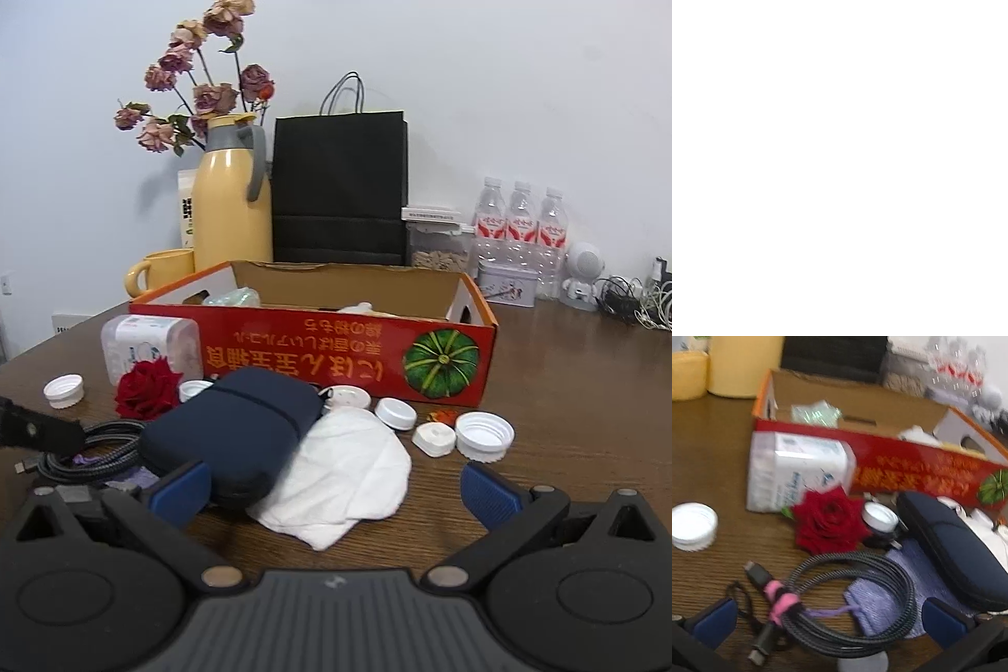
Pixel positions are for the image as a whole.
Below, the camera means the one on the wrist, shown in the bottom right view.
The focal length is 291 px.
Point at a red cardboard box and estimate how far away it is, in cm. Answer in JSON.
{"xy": [909, 463], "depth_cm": 27.7}
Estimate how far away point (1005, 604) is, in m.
0.167
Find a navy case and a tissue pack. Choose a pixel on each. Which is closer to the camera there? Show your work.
Navy case: pixel (956, 548), depth ~ 18.8 cm
Tissue pack: pixel (797, 470), depth ~ 21.9 cm
Comparison: 18.8 < 21.9
Closer to the camera: navy case
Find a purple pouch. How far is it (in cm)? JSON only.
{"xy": [883, 595], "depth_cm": 19.3}
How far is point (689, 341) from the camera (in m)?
0.443
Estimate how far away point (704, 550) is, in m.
0.207
